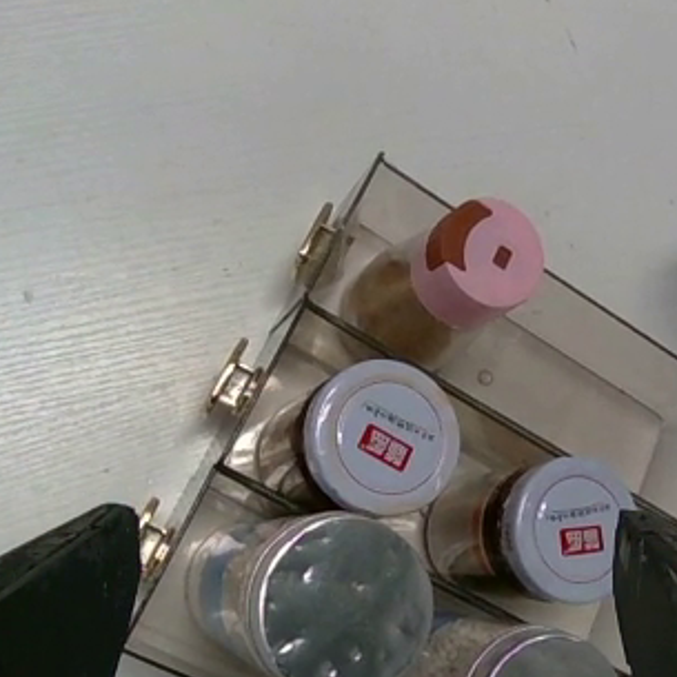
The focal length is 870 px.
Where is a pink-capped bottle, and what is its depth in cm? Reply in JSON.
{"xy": [467, 271], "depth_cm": 34.5}
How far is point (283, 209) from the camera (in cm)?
43.8
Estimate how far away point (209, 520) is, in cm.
40.3
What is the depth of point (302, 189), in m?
0.444
